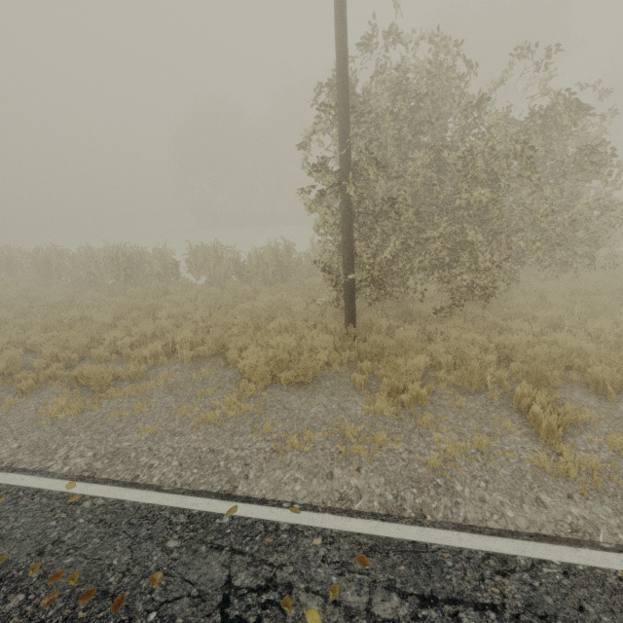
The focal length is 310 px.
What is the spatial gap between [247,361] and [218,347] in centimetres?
215

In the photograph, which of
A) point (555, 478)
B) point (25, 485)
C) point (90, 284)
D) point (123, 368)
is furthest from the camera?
point (90, 284)

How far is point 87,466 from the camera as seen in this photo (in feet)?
15.3

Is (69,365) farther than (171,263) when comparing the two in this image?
No

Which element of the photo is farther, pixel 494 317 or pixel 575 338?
pixel 494 317

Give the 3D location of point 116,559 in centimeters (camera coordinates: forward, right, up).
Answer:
(326, -204, -259)

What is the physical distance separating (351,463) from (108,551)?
117 inches

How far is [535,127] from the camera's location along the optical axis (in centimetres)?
756

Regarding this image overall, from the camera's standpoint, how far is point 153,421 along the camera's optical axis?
557 centimetres

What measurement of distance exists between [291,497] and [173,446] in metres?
2.22

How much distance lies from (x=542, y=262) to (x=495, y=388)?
560 centimetres

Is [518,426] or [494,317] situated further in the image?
[494,317]

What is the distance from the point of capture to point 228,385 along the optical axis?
645 centimetres

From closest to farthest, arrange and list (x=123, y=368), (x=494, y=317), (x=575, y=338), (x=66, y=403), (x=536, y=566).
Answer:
(x=536, y=566) → (x=66, y=403) → (x=575, y=338) → (x=123, y=368) → (x=494, y=317)

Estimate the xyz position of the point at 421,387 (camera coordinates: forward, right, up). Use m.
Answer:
(5.44, 1.91, -1.33)

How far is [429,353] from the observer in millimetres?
6680

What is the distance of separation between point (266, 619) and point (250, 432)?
2602 millimetres

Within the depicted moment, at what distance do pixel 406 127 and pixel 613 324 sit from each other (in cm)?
671

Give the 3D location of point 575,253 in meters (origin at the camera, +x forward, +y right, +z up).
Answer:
(9.01, 7.64, 1.67)

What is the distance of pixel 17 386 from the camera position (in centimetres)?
662

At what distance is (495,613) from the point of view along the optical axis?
104 inches

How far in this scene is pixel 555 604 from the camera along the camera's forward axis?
8.77 feet
